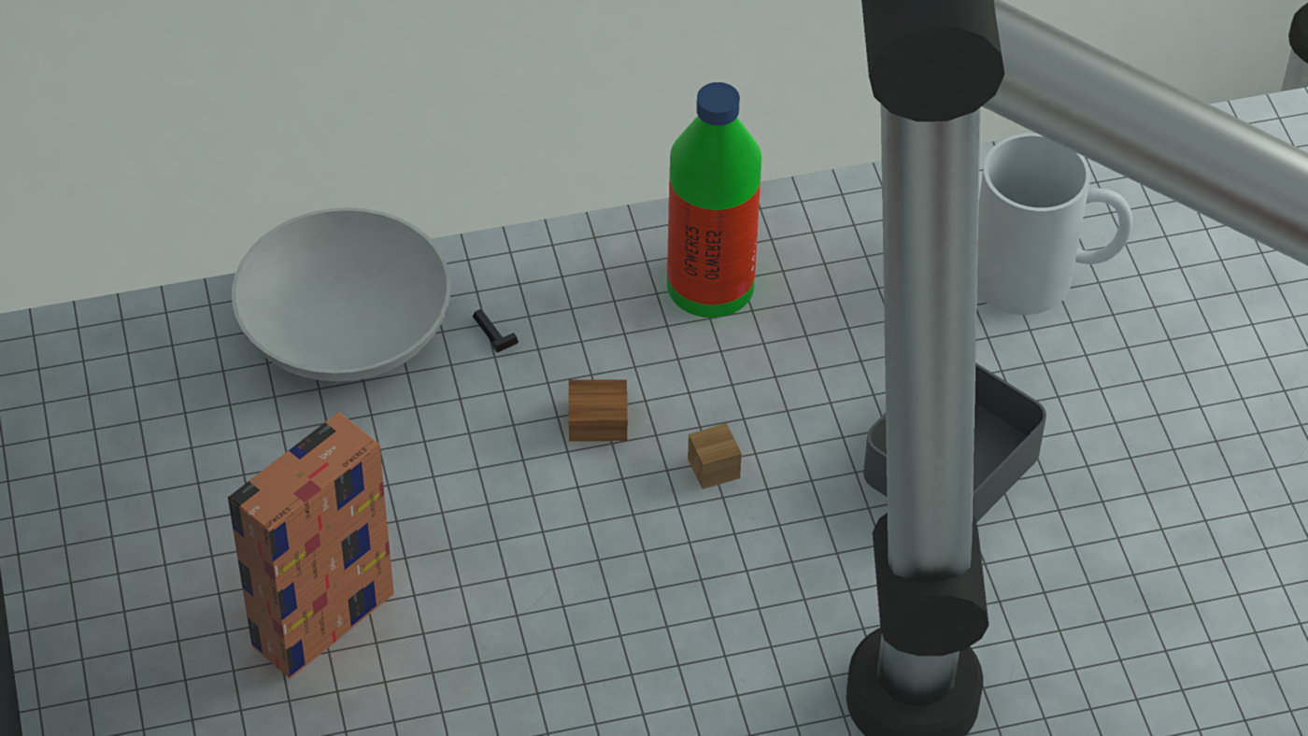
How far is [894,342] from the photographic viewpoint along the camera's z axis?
170.1 cm

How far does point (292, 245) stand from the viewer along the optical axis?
2.23 meters

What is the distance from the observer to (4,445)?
214.4 centimetres

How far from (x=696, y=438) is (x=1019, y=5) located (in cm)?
174.8

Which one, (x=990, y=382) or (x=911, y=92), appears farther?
(x=990, y=382)

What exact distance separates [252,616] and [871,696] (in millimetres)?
414

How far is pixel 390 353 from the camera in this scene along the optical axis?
2194 millimetres

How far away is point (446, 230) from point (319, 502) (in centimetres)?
159.0

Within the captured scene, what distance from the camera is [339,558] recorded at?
197.9 cm

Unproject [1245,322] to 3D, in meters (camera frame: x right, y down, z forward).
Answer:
(0.439, -0.034, 2.231)

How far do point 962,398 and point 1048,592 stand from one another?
0.38 metres

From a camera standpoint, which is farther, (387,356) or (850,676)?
(387,356)

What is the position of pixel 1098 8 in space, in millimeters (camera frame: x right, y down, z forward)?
(552, -446, 3737)

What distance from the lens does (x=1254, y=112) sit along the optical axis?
7.772 ft

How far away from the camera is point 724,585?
2.08m

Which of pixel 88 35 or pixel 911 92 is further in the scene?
pixel 88 35

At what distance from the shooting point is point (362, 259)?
7.366ft
